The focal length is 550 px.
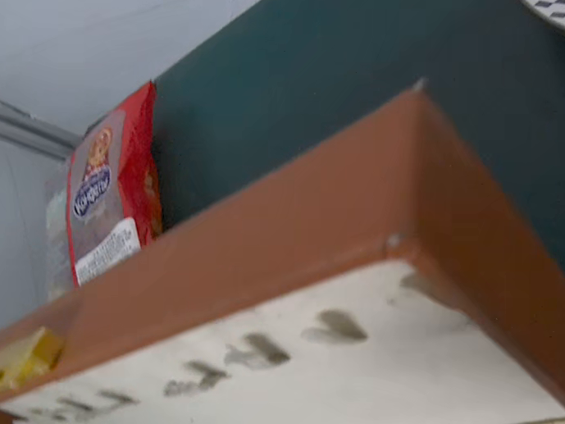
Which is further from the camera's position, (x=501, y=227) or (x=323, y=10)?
(x=323, y=10)

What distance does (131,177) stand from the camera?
56.4cm

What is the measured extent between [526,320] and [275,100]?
0.42m

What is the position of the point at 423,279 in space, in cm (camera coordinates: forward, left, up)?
(8.3, -2.2, -1.0)

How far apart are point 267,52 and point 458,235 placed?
0.46 m

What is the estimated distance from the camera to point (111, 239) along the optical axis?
0.56 meters

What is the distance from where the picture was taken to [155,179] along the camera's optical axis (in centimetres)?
59.7

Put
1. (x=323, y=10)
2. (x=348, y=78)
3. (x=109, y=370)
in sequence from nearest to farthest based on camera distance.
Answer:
(x=109, y=370) → (x=348, y=78) → (x=323, y=10)

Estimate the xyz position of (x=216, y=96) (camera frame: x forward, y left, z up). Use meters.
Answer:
(0.574, 0.060, 0.101)

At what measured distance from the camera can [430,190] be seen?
0.09 metres

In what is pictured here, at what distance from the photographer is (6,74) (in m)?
0.70

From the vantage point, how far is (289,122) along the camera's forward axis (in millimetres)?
478

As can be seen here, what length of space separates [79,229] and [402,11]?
0.37m

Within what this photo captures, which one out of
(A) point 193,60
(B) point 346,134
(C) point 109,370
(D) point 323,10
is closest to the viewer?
(B) point 346,134

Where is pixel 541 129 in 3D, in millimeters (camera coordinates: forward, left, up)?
(308, -147, 42)

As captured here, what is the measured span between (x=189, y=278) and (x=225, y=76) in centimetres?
47.9

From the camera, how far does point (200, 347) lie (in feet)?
0.38

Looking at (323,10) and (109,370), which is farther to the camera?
(323,10)

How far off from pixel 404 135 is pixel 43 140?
769 mm

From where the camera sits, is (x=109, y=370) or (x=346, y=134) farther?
(x=109, y=370)

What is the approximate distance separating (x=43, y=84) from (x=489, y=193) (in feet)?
2.28

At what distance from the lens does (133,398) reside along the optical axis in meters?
0.16

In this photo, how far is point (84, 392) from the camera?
155 millimetres
